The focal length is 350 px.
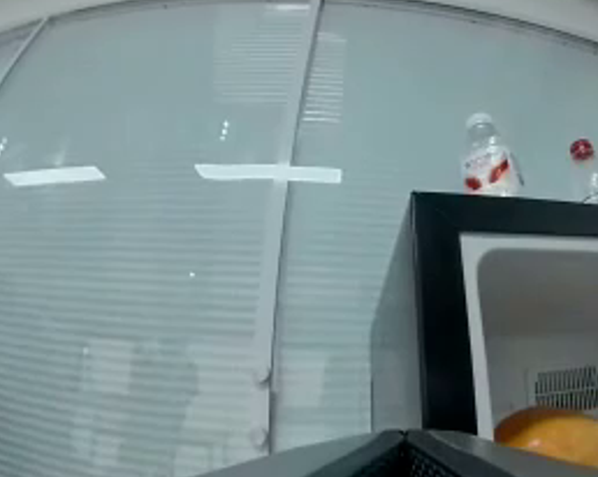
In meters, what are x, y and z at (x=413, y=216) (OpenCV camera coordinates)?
(0.051, -0.010, 0.151)

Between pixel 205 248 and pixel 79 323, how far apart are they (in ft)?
1.008

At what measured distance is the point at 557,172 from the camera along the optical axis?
707 millimetres

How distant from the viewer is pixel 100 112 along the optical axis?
36.96 inches

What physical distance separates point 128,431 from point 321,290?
1.475 feet

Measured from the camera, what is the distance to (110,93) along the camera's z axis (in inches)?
38.09

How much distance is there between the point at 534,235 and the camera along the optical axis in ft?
0.454

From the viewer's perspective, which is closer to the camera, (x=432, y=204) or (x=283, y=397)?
(x=432, y=204)

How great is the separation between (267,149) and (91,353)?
0.563m

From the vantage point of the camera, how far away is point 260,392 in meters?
0.592

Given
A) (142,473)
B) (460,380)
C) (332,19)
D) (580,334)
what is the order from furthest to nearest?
1. (332,19)
2. (142,473)
3. (580,334)
4. (460,380)

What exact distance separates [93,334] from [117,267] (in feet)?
0.469

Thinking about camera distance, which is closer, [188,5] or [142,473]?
[142,473]

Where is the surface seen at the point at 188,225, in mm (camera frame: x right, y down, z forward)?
(-231, -27, 753)

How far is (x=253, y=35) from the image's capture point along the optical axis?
3.283 feet

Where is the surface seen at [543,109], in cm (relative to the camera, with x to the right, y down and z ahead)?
(66.4, -38.3, 79.5)

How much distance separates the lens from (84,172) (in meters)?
0.856

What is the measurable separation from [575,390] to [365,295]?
16.21 inches

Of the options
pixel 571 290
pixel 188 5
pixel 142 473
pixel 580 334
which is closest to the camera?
pixel 571 290

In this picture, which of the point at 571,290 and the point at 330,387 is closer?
the point at 571,290

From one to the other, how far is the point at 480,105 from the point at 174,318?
2.910 feet

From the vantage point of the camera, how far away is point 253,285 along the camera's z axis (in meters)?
0.679

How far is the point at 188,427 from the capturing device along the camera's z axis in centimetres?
58.9
